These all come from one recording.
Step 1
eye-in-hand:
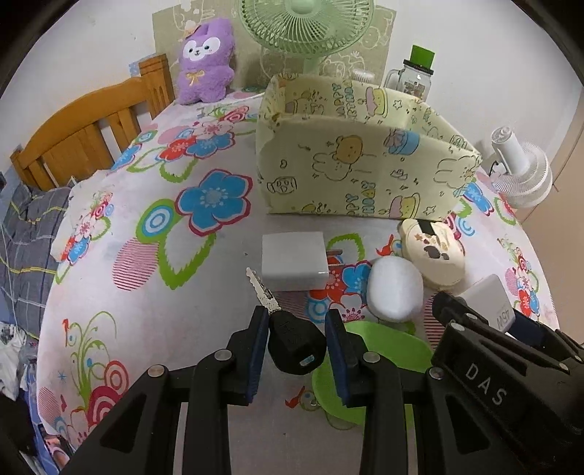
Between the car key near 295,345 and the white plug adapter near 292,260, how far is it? 6.5 cm
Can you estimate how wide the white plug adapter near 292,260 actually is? 4.5 cm
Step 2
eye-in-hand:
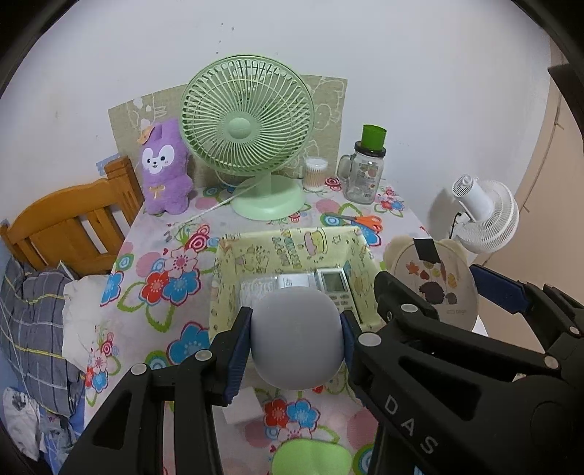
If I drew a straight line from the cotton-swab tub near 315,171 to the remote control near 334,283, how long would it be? 29.4 cm
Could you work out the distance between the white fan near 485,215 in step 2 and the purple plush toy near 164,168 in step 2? 94.1 cm
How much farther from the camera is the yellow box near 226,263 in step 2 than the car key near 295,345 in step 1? 18.1 cm
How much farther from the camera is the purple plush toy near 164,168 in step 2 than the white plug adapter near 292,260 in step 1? 25.0 cm
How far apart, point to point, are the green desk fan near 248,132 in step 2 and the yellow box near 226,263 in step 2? 18.9 cm
